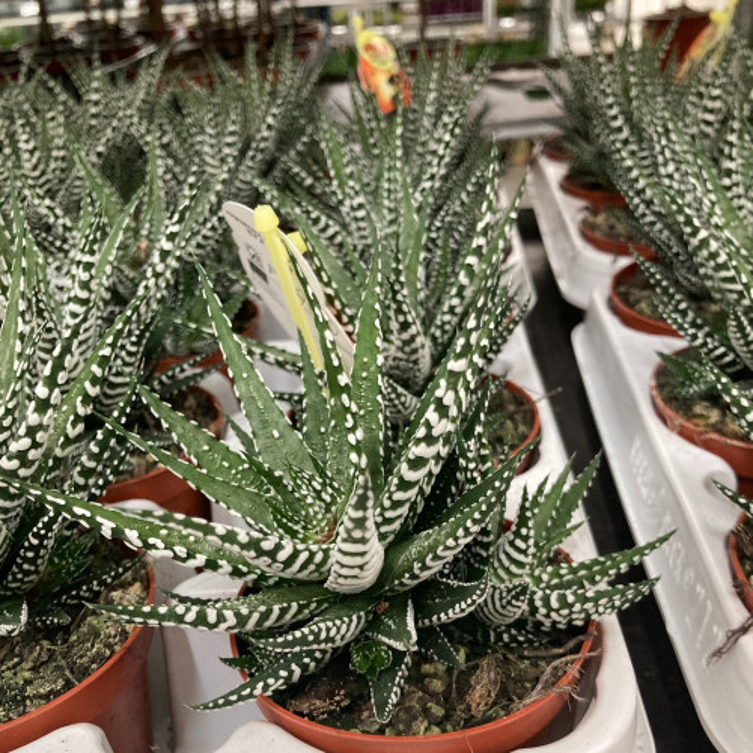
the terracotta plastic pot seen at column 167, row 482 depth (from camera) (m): 0.464
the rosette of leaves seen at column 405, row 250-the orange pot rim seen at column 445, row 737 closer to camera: orange pot rim
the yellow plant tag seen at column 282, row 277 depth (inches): 15.1
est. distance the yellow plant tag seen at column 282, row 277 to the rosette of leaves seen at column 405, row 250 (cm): 8.5
